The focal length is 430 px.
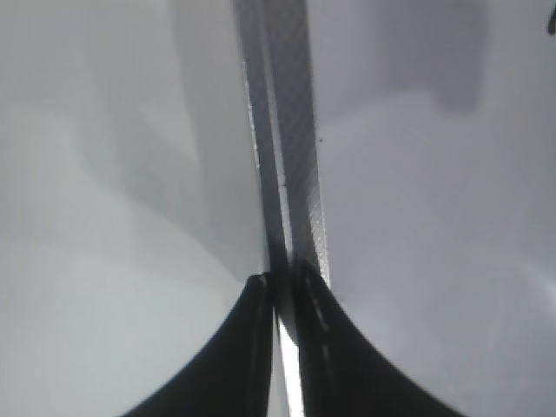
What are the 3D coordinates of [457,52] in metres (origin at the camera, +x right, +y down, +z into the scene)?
(0.051, -0.041, 0.123)

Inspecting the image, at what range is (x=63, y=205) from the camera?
139 millimetres

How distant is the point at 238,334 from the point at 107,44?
89 mm

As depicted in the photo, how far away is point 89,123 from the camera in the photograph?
129mm

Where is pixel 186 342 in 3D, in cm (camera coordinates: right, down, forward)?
(-3.4, 5.5, 15.8)

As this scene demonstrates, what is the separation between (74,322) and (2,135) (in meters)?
0.068

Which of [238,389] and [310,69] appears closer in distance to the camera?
[238,389]

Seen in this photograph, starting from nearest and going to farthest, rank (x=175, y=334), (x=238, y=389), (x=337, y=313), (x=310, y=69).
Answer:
(x=238, y=389), (x=337, y=313), (x=310, y=69), (x=175, y=334)

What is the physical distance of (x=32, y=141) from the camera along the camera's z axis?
0.432 ft

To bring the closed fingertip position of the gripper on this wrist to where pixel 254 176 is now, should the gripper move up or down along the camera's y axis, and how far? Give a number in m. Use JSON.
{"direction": "up", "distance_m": 0.037}

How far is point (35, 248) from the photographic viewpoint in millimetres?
143

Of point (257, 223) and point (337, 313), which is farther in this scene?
point (257, 223)

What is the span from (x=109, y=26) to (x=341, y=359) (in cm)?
10.6

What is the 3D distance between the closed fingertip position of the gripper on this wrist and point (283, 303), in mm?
20

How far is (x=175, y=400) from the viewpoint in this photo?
2.54 inches

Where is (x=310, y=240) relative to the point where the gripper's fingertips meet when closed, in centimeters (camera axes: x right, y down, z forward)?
(0.8, -1.7, 1.4)

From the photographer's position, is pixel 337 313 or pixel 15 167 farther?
pixel 15 167

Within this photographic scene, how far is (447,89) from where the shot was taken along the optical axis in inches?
5.05

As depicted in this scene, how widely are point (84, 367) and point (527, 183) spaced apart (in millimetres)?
168

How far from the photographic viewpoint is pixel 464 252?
148mm

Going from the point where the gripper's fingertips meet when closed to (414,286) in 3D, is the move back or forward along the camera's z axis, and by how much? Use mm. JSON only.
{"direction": "forward", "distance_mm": 30}

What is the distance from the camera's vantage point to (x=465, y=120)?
0.435 feet

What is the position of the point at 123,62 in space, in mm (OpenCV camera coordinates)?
(-44, -38, 124)

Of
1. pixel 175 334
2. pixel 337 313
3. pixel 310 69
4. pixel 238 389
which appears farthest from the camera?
pixel 175 334

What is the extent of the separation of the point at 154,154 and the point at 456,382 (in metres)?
0.140

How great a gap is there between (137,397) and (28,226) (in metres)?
0.075

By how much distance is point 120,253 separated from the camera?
0.145 m
